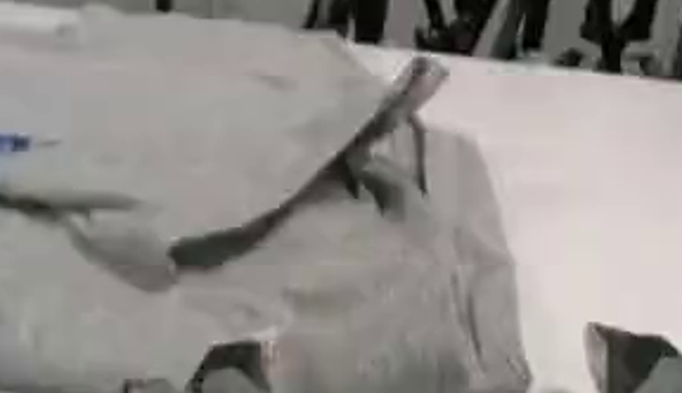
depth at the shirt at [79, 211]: 289 millimeters.
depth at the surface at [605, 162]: 420 millimeters.
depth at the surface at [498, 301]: 267 millimeters.
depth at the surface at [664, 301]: 286 millimeters.
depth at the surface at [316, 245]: 292 millimeters.
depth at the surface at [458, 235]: 307 millimeters.
